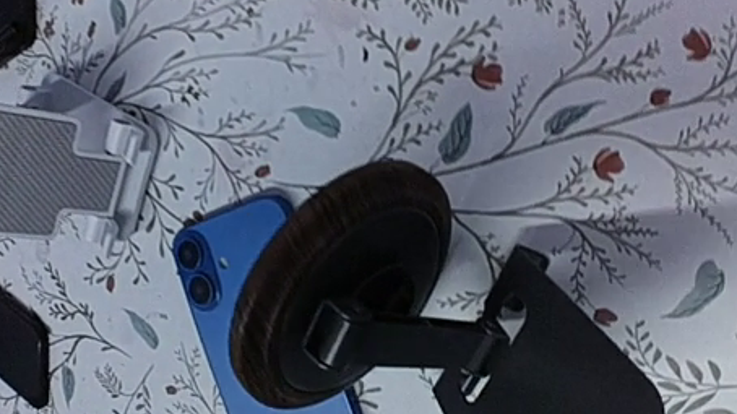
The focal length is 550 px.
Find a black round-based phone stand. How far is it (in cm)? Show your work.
Position in the image: (367, 242)
Endpoints: (247, 390), (430, 175)
Size in pixels = √((430 - 247)² + (390 - 175)²) = 282 px
True size ≈ 8.6 cm
Distance = focal length · true size / size in pixels = 550 · 8.6 / 282 = 16.8 cm
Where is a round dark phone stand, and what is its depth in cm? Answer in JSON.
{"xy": [551, 413], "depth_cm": 15.6}
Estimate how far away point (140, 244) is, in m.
0.278
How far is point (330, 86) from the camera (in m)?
0.225
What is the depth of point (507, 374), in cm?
17.8
